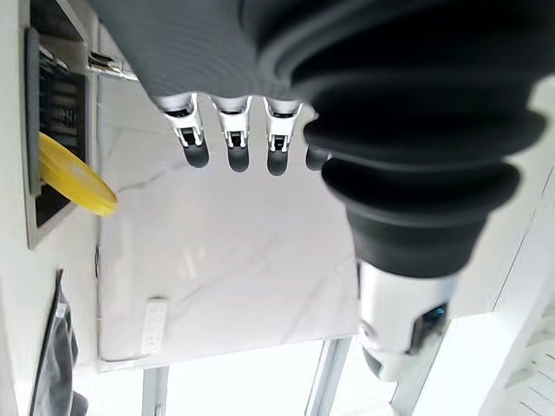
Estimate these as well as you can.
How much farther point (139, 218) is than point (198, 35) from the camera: 74.1 centimeters.
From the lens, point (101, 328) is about 85.5 centimeters away.
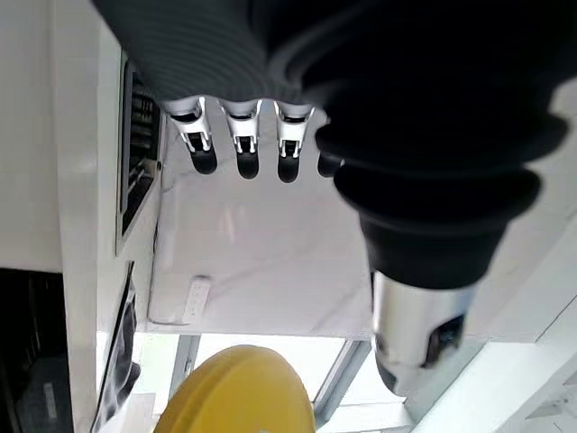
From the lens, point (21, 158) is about 29.3 centimeters away.
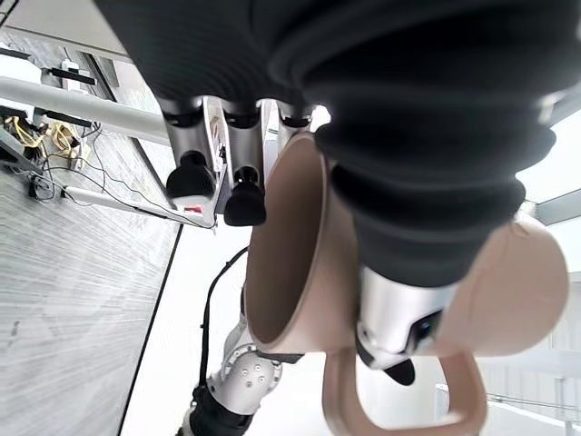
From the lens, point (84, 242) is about 145.5 centimeters away.
